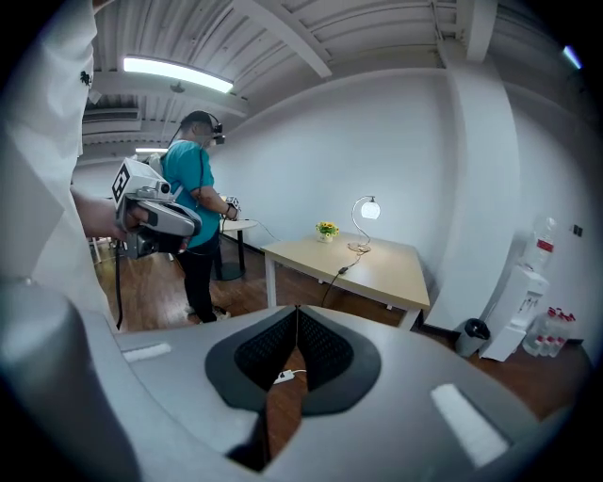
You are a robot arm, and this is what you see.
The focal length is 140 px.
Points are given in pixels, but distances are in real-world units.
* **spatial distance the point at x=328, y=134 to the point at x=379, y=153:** 2.1ft
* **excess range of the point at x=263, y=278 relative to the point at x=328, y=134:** 1.3ft
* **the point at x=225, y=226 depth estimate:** 5.0ft
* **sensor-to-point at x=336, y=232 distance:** 3.6ft
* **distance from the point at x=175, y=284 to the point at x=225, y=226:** 3.4ft
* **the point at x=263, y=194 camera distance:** 7.3ft
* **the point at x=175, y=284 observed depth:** 4.6ft
